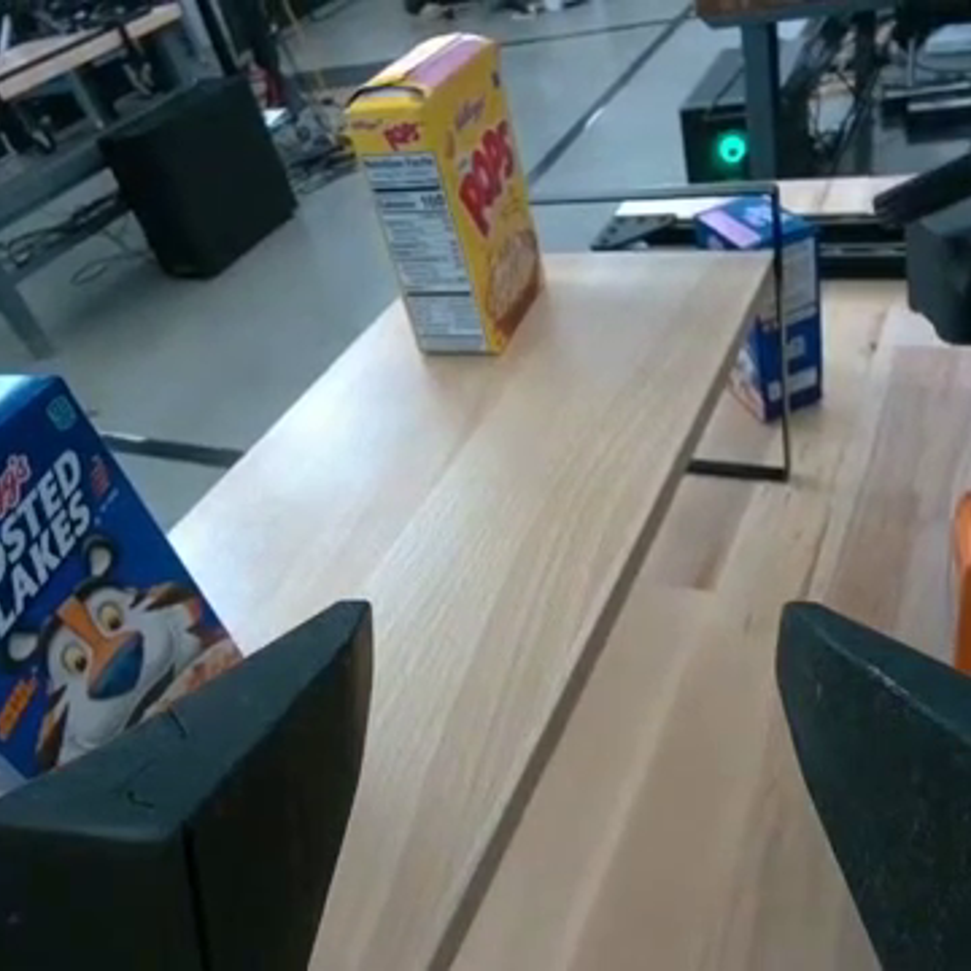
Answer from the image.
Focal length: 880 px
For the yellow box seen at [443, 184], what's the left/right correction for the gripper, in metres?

0.037 left

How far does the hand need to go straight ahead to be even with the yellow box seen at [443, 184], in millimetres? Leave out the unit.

284

